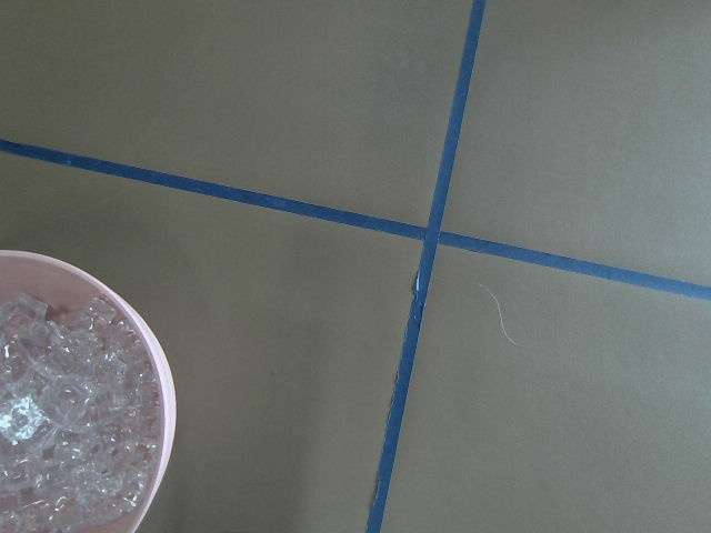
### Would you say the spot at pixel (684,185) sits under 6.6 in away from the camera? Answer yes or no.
No

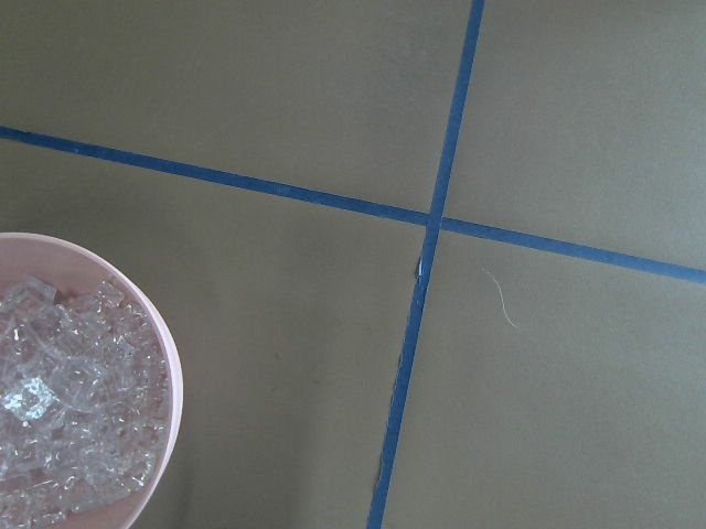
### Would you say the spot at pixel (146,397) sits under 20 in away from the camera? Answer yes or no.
Yes

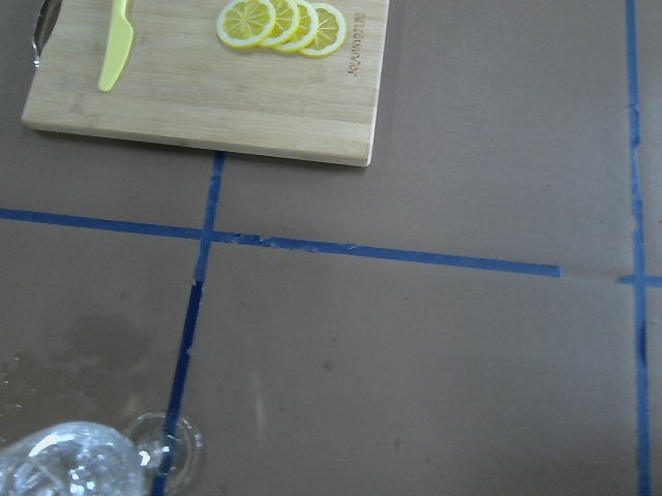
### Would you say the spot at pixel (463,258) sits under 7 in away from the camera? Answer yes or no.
No

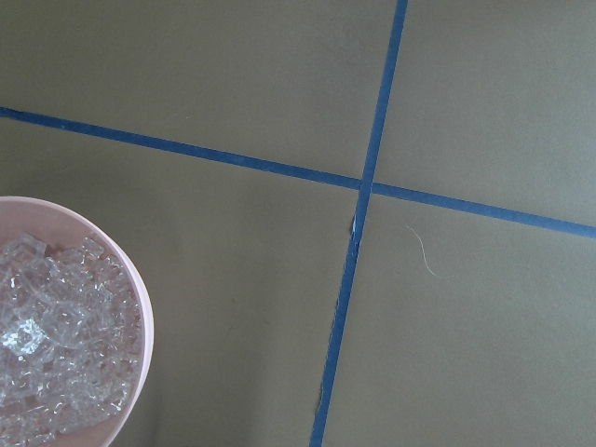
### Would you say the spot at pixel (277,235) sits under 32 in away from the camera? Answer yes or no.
Yes

